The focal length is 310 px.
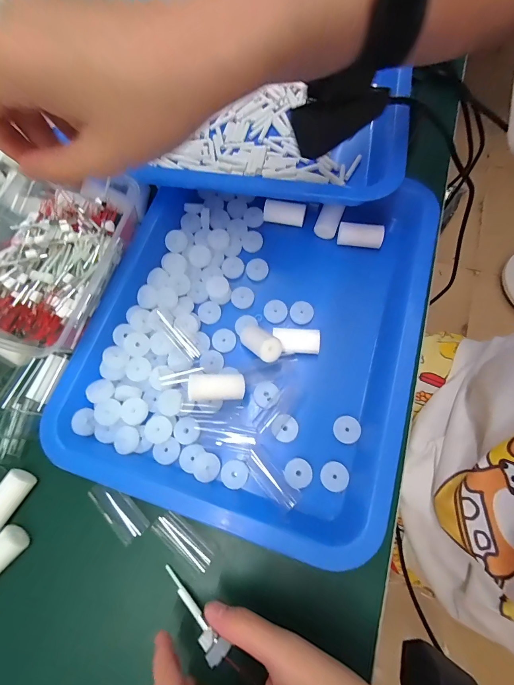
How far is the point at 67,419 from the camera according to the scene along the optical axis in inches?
9.80

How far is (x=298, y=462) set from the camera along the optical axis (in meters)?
0.243

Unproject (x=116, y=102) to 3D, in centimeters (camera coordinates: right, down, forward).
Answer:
(-6.1, -10.4, 13.5)

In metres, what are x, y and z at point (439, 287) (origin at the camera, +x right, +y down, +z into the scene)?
(0.650, -0.197, 1.110)

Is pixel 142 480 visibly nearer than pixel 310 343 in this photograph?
Yes

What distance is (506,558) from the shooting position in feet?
0.934

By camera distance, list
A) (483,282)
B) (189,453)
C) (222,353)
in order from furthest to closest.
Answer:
(483,282) > (222,353) > (189,453)

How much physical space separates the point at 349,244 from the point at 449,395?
9.34 inches

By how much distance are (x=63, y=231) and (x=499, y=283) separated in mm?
1354

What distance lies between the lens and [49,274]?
0.270 m

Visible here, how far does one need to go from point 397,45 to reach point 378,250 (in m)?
0.152

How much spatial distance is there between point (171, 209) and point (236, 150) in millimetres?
87

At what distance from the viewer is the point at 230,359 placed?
0.273 m

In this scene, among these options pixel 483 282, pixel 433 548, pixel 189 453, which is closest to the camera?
pixel 189 453

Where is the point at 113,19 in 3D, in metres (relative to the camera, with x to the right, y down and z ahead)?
(-0.059, -0.134, 0.129)

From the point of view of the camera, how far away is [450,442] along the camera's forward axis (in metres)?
0.370

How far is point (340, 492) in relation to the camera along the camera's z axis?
0.231 meters

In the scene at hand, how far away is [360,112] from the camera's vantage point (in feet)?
0.681

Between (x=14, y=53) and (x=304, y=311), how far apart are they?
0.749 feet

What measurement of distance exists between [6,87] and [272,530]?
0.271 metres

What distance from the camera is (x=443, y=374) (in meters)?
0.404

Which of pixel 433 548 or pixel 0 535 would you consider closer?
pixel 0 535

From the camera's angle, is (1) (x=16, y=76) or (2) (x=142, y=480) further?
(2) (x=142, y=480)
